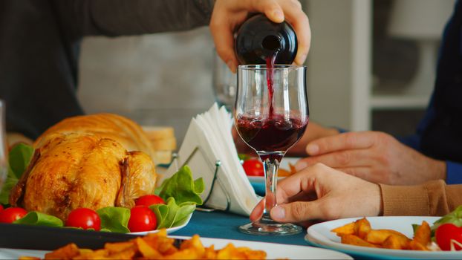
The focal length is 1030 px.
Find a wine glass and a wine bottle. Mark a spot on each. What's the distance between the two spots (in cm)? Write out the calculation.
Wine glass: pixel (271, 127), depth ≈ 104.8 cm
Wine bottle: pixel (265, 41), depth ≈ 116.8 cm
Offset in the image plane ≈ 9.8 cm
Depth offset = 116.8 - 104.8 = 12.0 cm
Total distance = √(offset in the image plane² + depth offset²) = √(9.8² + 12.0²) = 15.5 cm
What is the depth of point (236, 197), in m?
1.130
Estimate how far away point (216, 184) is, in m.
1.155
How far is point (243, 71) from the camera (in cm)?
104.7
